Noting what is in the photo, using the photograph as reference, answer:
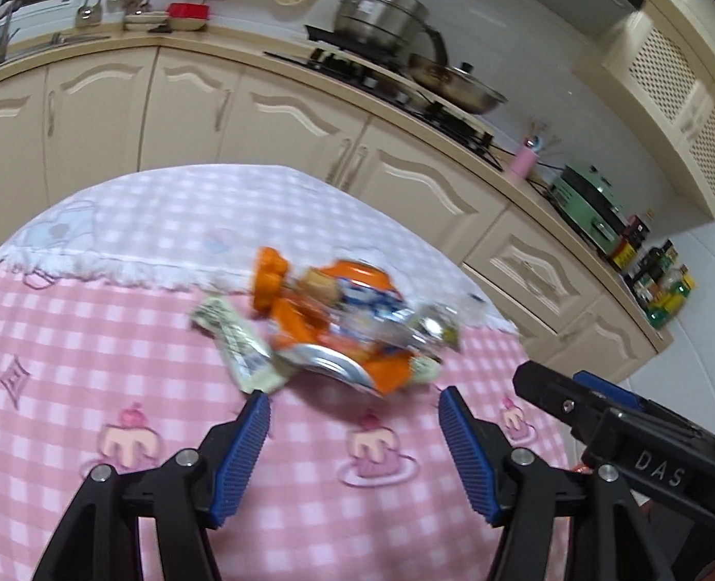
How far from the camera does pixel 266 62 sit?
0.672 meters

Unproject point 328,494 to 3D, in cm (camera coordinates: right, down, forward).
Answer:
(-1.6, 11.2, 14.9)

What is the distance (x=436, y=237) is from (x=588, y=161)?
0.868 metres

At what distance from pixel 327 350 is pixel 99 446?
139 millimetres

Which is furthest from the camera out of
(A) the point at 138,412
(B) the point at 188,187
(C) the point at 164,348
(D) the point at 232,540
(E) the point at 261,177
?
(E) the point at 261,177

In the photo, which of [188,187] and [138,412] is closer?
[138,412]

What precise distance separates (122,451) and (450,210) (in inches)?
32.02

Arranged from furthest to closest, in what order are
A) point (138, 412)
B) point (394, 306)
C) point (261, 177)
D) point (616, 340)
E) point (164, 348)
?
1. point (616, 340)
2. point (261, 177)
3. point (394, 306)
4. point (164, 348)
5. point (138, 412)

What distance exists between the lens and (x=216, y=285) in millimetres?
212

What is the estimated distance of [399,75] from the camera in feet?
2.601

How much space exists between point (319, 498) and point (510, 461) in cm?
12.0

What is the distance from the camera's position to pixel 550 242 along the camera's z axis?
0.728 meters

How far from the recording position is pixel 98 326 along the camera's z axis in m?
0.150

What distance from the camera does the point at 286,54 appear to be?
32.62 inches

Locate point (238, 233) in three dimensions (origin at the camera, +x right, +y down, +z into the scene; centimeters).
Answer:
(-10.4, -5.1, 26.2)

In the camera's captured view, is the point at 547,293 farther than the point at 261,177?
Yes

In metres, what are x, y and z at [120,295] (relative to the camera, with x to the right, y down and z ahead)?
(-0.160, 0.000, 0.171)

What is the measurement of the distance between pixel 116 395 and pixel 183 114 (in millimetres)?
1037

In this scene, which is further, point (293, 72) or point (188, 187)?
point (293, 72)

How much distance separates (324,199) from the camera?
36.4 cm

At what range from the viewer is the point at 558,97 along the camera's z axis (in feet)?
2.941

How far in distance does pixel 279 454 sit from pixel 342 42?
39.62 inches

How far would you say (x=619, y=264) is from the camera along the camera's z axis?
896 millimetres
